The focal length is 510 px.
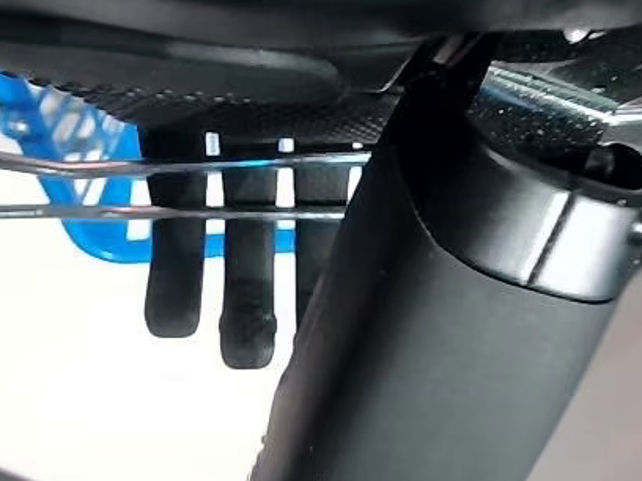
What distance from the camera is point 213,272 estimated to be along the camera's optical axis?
0.80 metres

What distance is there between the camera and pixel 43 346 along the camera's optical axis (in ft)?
2.39

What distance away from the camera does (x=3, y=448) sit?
2.578 ft

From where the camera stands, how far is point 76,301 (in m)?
0.72

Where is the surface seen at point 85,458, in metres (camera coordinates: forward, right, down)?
(0.876, -0.423, 0.391)

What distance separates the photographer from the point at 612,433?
0.95m

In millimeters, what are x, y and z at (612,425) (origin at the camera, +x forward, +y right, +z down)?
(960, 547, 349)

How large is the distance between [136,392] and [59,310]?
22.1 cm

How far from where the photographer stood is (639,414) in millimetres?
952

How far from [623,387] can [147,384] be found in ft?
2.96

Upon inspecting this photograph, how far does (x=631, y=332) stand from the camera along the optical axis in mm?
1060

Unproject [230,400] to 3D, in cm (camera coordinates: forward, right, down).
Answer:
(97.0, -17.9, 31.3)

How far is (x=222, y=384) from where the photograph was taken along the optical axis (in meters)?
0.94

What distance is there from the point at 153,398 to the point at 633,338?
953 mm

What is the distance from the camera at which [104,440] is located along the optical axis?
2.872 feet
